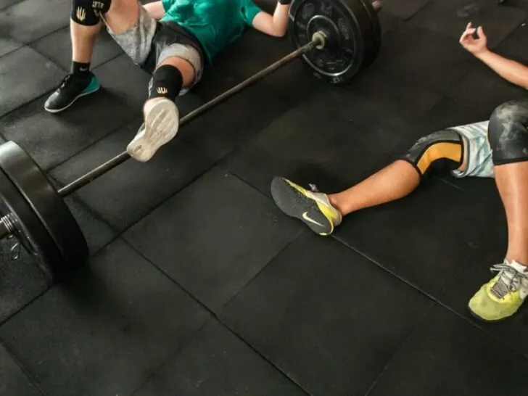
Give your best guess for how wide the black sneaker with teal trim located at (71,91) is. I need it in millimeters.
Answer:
110 millimeters.
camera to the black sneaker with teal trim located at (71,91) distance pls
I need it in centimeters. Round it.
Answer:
343 centimeters.
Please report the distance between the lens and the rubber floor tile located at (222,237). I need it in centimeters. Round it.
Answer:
294 centimeters.
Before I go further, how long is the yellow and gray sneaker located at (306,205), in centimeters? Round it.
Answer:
29 centimeters.
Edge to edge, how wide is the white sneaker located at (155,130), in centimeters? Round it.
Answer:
12 centimeters.
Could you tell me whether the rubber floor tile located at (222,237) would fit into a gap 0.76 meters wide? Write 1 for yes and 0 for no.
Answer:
1
